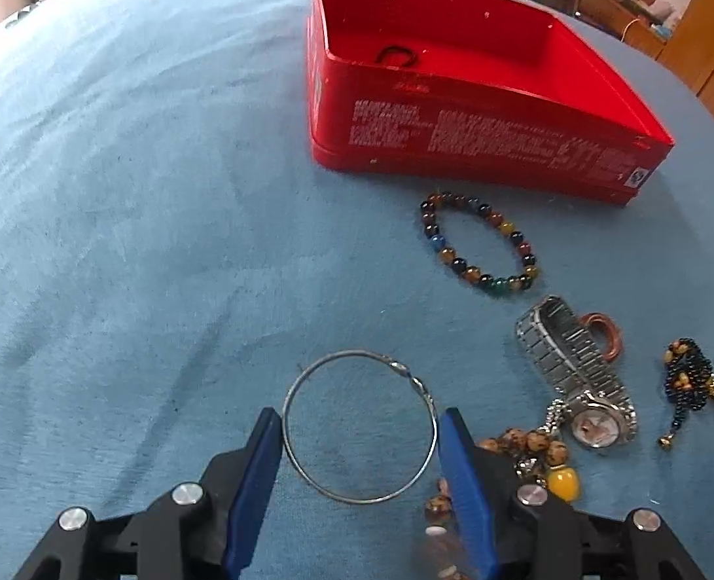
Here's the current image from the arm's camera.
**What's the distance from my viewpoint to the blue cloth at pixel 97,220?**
The camera is 18.0 cm from the blue cloth at pixel 97,220.

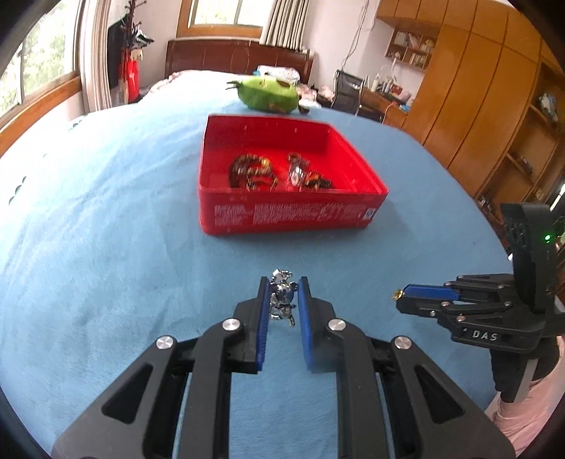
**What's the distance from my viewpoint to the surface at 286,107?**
The camera is 54.8 cm from the surface at 286,107.

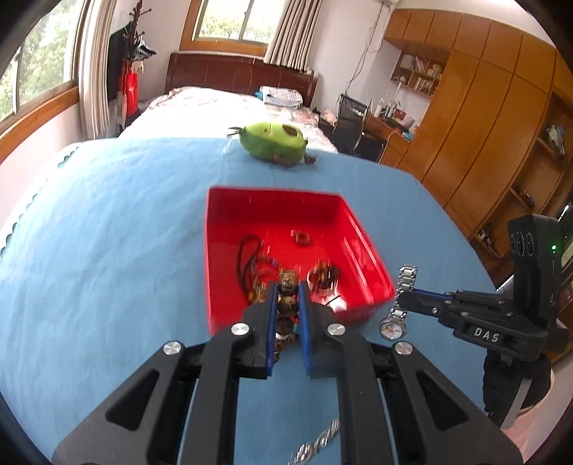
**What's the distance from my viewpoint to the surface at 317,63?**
The camera is 213.4 cm from the surface at 317,63.

